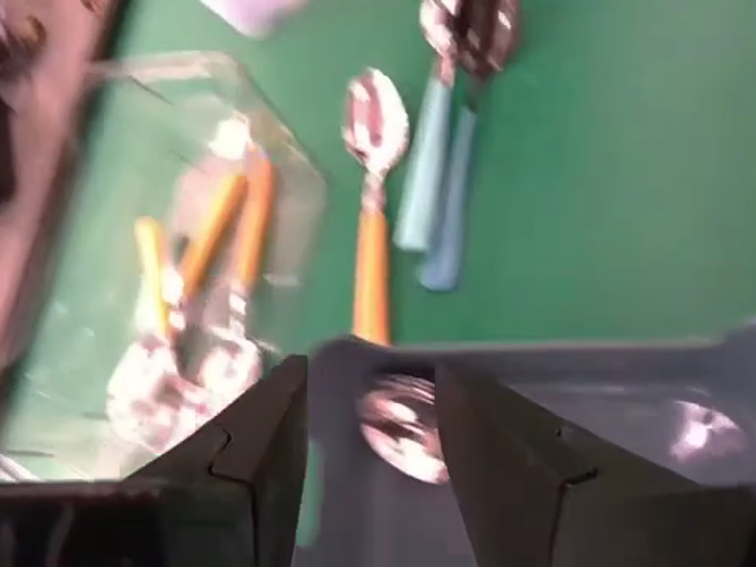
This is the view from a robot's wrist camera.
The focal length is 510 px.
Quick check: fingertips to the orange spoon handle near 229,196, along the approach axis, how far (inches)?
11.4 in

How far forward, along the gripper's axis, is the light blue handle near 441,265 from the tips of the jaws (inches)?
7.3 in

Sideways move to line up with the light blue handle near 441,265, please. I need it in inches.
2.2 in right

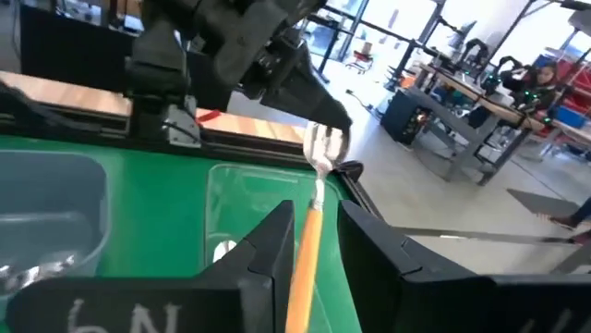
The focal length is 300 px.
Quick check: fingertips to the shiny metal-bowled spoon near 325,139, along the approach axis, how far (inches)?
6.1 in

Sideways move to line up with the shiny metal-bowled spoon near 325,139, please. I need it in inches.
0.6 in right

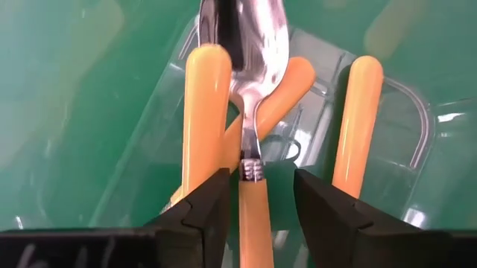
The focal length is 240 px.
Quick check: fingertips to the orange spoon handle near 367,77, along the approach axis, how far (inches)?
0.5 in

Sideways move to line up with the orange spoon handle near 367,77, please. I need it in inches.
1.8 in right

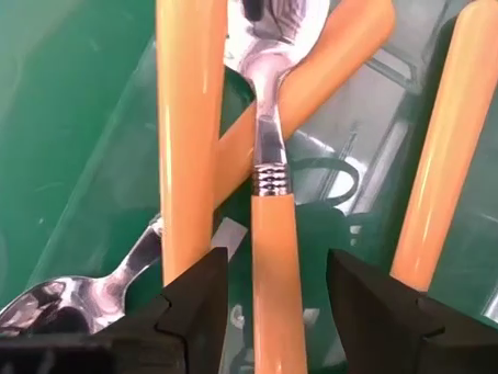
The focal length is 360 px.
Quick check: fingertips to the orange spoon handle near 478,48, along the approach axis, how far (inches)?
0.7 in

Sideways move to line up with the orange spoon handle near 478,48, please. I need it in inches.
2.3 in right

